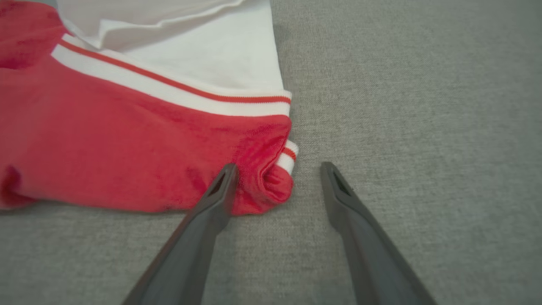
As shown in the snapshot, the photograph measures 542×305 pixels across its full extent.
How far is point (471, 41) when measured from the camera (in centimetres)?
14.2

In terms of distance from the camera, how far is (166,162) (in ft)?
0.360

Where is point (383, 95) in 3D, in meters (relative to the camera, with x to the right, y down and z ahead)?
(0.065, -0.032, 0.119)

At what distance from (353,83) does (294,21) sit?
0.269 ft

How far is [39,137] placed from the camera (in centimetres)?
11.6

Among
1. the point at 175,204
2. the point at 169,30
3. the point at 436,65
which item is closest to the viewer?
the point at 175,204

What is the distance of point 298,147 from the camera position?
10.7cm

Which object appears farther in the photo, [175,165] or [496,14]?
[496,14]

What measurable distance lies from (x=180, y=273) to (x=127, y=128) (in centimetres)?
9.8

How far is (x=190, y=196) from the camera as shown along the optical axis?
100mm

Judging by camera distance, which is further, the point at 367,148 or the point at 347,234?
the point at 367,148

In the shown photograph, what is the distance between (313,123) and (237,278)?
0.081 metres

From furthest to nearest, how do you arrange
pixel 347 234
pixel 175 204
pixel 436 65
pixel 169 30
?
pixel 169 30
pixel 436 65
pixel 175 204
pixel 347 234

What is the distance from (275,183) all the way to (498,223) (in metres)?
0.096

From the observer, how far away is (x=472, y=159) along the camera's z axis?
0.316 ft

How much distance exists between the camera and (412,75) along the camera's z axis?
126mm

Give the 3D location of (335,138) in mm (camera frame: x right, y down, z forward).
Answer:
(34, -7, 108)

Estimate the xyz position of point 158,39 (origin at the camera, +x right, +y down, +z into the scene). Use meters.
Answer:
(-0.087, -0.087, 0.159)

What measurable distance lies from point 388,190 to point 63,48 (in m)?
0.239

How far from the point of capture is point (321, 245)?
84 mm

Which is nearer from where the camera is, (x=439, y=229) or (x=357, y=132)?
(x=439, y=229)

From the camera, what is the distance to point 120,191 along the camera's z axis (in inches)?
4.06

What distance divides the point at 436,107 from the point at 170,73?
0.164 m
